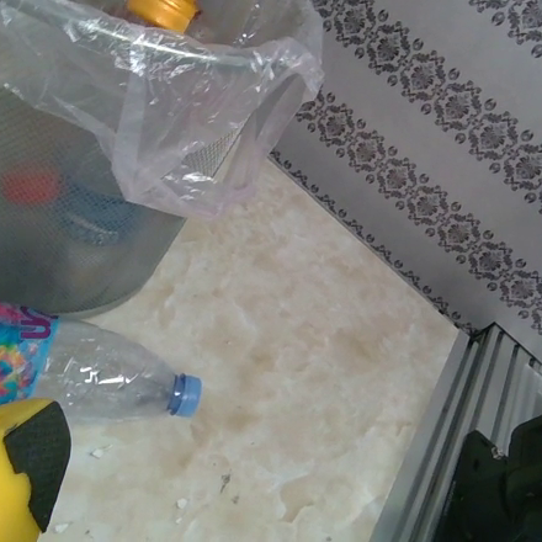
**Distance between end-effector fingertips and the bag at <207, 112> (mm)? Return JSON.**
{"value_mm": 195}

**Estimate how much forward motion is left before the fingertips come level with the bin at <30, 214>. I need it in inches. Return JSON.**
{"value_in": 8.3}

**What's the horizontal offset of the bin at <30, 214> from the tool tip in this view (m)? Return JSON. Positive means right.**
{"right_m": -0.175}

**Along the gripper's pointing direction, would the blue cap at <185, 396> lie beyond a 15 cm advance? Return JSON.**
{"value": true}

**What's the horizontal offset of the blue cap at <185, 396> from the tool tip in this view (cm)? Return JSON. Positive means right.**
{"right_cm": -9.2}

